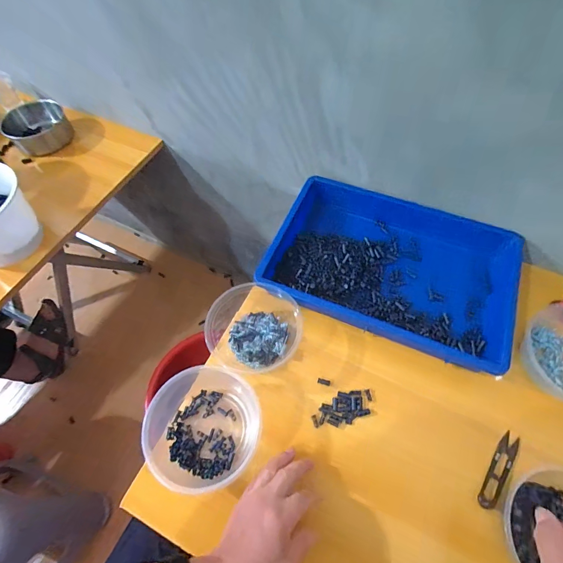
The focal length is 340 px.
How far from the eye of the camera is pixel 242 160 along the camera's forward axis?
2.455 feet

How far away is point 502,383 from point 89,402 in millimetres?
1051

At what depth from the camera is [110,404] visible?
3.262ft

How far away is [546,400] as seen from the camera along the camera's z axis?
1.546ft

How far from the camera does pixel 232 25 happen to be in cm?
51.2

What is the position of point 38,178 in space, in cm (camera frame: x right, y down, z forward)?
(-59.5, -25.2, 83.2)

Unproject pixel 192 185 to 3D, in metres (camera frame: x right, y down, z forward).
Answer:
(-0.237, -0.258, 0.909)

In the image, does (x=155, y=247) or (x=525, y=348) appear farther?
(x=155, y=247)

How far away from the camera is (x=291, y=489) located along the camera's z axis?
395 mm

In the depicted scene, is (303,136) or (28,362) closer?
(303,136)

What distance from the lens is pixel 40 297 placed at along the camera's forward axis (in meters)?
1.177

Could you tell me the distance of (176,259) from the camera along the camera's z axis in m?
1.212

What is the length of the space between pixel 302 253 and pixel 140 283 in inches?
32.76

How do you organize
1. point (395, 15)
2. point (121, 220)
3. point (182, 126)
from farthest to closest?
point (121, 220) → point (182, 126) → point (395, 15)

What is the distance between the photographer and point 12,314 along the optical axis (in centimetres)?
110.8

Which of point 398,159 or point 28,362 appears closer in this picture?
point 398,159

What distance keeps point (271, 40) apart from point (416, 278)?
1.400 ft

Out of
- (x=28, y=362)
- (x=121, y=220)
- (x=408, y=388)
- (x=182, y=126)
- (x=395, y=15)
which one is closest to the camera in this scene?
(x=395, y=15)

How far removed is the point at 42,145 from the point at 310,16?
27.86 inches

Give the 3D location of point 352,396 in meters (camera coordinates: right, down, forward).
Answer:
(0.101, 0.163, 0.484)

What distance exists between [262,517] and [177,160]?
2.529 ft

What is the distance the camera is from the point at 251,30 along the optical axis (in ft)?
1.644

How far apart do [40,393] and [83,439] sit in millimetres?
238
